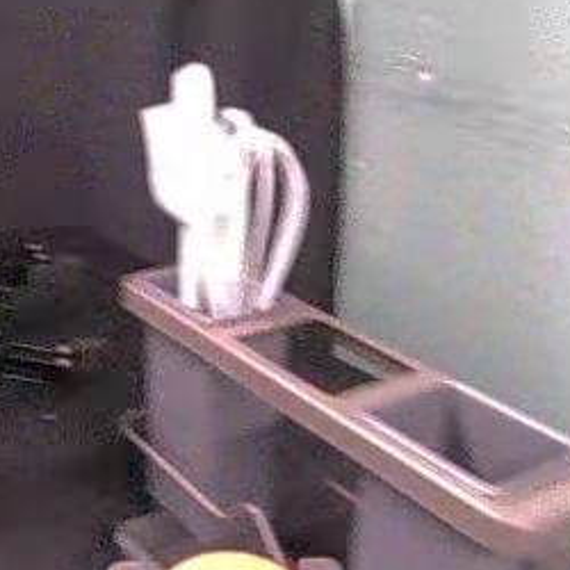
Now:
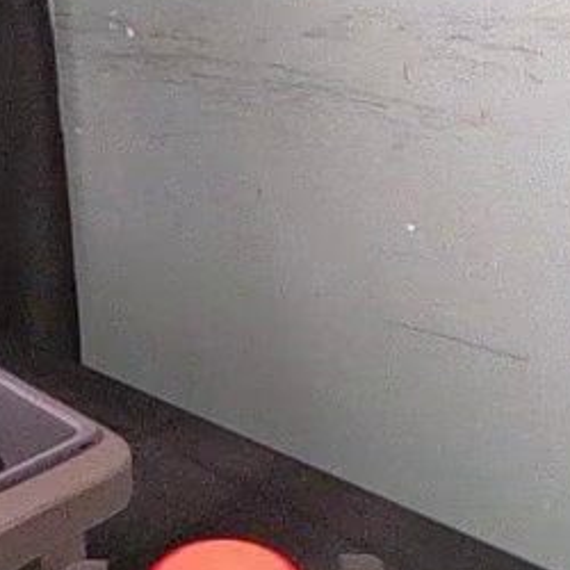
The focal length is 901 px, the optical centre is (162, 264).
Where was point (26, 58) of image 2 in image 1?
[319, 91]
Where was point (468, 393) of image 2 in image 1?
out of view
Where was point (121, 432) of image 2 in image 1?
[443, 451]
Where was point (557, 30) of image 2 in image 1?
out of view
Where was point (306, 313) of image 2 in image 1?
out of view
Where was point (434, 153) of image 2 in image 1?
out of view
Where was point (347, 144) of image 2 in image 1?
out of view
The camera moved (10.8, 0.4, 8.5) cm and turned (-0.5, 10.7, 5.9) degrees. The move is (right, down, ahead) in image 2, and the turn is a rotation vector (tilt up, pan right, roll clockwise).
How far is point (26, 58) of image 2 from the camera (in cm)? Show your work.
In image 1: (319, 91)
Lens distortion: small
Corrected for the turn = (319, 91) rotated by (0.5, -10.7, -5.9) degrees = (131, 79)
Shift in x = 131 − 26 = 105 px
Pixels from centre = 131 − 162 = -31 px
Depth = (focal length × move right − pixels from centre × move ahead) ÷ shift = (901 × 10.8 − (-31) × 8.5) ÷ 105 = (9730.8 − (-263.5)) ÷ 105 = 9994.3 ÷ 105 = 95.2 cm
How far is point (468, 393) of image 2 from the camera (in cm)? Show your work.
In image 1: out of view, so can't triangulate
Depth by eye ≈ 76.2 cm
